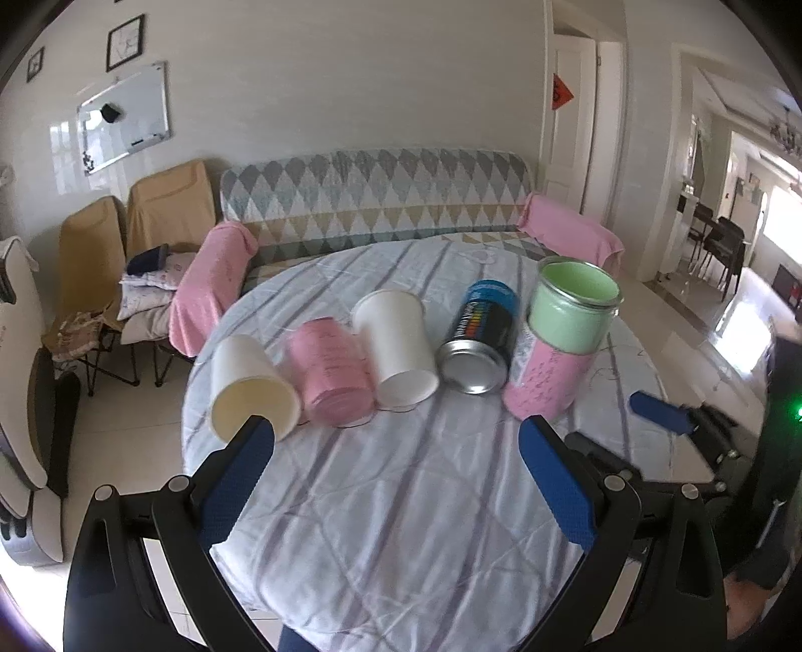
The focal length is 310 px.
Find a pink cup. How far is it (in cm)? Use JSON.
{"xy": [333, 378], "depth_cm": 22.2}
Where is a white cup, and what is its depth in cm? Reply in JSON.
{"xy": [398, 345], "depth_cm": 24.5}
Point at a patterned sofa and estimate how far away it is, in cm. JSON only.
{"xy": [376, 196], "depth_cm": 129.2}
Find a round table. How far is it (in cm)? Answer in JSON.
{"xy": [401, 501], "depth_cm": 19.4}
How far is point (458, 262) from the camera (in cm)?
47.0
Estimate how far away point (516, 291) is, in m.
0.409
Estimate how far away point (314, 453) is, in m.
0.224
